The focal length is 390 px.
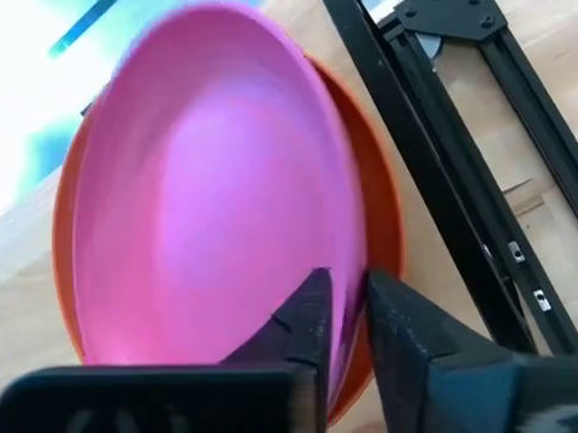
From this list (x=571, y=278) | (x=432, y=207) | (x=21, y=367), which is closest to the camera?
(x=432, y=207)

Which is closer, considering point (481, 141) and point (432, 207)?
point (432, 207)

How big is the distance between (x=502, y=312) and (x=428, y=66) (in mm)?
230

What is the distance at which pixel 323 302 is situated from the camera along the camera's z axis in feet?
0.265

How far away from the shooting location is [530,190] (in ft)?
0.908

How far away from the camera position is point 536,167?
27.5cm

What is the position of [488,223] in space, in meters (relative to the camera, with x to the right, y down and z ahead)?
(0.145, 0.005, 0.277)

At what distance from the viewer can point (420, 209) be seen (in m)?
0.172

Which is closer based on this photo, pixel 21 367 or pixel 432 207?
pixel 432 207

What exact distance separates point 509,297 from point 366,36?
0.113m

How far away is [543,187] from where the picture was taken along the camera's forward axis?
273mm

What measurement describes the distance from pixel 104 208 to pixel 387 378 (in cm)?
18.1

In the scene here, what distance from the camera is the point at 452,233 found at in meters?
0.136

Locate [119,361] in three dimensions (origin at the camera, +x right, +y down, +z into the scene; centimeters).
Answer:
(-8.2, 7.1, 19.3)

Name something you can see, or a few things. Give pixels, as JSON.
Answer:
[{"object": "orange-red plate", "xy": [382, 241]}]

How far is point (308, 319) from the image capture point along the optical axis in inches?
2.87

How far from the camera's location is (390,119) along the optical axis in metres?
0.149

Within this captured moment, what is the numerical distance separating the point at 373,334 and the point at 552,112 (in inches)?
10.28
